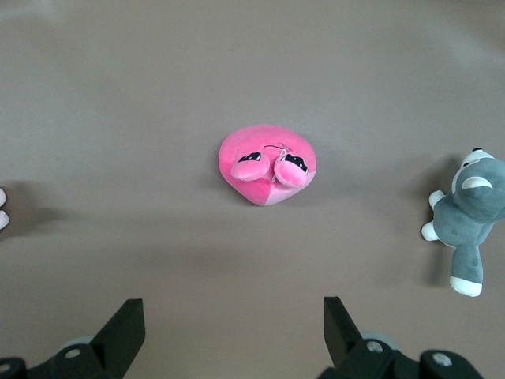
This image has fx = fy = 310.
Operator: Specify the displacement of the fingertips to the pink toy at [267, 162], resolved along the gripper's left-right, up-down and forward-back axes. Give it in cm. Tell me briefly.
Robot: Roughly 3.3 cm to the right, 6.7 cm up and 31.8 cm forward.
